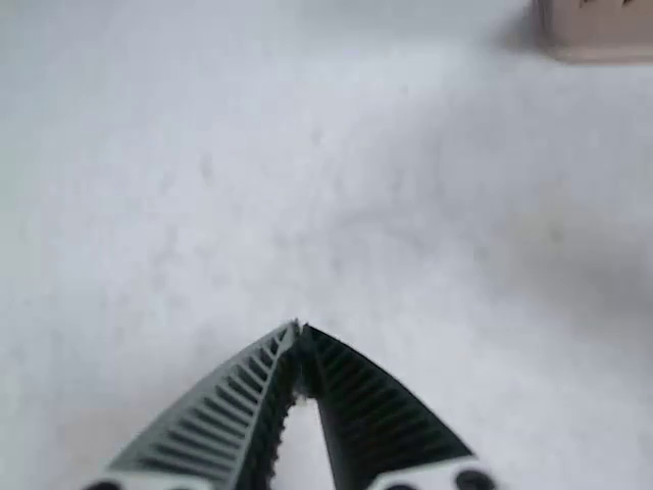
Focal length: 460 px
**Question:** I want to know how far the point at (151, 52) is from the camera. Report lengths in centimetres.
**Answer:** 22.6 centimetres

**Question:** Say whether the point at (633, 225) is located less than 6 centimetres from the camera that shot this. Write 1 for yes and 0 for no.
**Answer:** 0

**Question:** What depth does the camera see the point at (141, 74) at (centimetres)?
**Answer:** 22.1 centimetres

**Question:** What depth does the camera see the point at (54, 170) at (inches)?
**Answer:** 8.2 inches

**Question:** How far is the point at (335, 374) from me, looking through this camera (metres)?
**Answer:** 0.115 metres

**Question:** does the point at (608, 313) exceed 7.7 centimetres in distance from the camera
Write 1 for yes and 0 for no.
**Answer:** 1

